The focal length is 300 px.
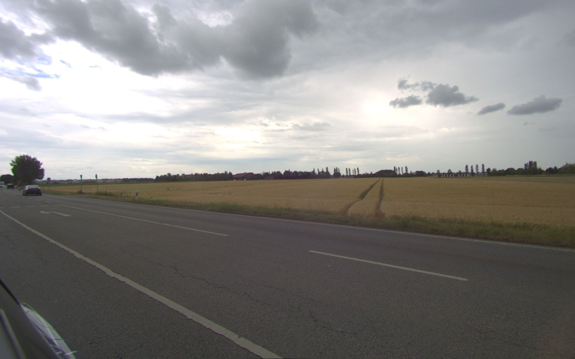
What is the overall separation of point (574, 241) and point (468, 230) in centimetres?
217

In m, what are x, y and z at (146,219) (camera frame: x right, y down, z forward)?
(-5.90, 1.72, 12.90)

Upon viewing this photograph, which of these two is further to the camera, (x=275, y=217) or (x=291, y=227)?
(x=275, y=217)

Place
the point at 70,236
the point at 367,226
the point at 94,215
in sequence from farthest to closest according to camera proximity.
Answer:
the point at 94,215 → the point at 367,226 → the point at 70,236

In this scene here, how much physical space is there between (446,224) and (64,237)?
38.1 feet

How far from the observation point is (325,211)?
16010 millimetres

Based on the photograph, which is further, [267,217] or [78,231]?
[267,217]

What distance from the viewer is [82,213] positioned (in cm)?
1646

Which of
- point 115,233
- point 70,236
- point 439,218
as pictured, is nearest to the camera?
point 70,236

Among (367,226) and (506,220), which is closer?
(367,226)

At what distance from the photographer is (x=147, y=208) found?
20101 millimetres

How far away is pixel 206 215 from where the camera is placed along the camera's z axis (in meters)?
14.8

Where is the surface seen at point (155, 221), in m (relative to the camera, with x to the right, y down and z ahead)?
(-5.22, 1.70, 12.21)

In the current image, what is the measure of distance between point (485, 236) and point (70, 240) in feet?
36.2

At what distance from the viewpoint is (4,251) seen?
6.72 meters

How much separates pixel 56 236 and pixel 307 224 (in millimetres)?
7770

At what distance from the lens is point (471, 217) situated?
11.9 meters

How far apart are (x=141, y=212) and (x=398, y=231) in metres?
13.7

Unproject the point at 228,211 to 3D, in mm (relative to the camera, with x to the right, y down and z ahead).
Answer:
(-2816, 1659, 15524)

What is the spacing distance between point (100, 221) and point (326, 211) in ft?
34.4

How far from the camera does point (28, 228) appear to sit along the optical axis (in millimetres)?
10412

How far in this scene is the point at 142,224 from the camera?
37.4 feet

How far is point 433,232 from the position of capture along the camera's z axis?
8.85 meters
